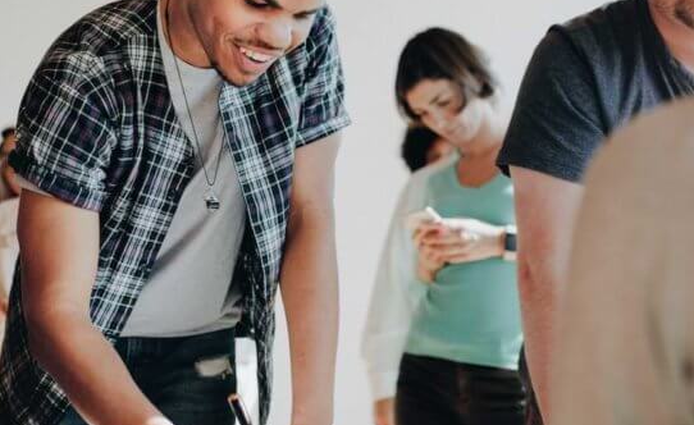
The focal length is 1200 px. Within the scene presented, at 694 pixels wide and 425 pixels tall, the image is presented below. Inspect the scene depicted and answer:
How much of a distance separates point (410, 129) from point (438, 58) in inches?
10.8

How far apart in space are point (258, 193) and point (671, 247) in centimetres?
120

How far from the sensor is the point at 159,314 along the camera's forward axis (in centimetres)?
169

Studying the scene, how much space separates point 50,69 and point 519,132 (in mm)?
608

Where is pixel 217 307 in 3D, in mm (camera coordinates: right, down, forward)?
(-183, 135, 1708)

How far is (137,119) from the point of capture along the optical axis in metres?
1.60

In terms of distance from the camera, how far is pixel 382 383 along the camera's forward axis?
9.59ft

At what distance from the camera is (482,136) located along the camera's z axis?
2.81 meters

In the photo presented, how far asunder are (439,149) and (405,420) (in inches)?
29.2

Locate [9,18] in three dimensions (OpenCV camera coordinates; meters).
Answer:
(-1.17, -0.67, 4.20)

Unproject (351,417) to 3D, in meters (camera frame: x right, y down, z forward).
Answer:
(0.02, 0.70, 4.10)

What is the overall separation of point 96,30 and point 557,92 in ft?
2.02

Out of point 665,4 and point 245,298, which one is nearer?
point 665,4

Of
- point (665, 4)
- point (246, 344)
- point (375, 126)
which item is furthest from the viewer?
point (375, 126)

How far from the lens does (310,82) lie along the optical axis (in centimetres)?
174

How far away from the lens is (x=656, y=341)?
0.49m

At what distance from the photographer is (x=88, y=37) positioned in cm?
160

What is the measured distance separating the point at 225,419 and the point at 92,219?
37 cm

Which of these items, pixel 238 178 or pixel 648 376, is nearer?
pixel 648 376

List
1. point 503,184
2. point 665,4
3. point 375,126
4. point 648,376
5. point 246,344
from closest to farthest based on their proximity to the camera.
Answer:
point 648,376
point 665,4
point 246,344
point 503,184
point 375,126

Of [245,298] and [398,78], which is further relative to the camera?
[398,78]

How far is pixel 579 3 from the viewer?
148 inches

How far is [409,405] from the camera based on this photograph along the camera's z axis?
2.72 metres
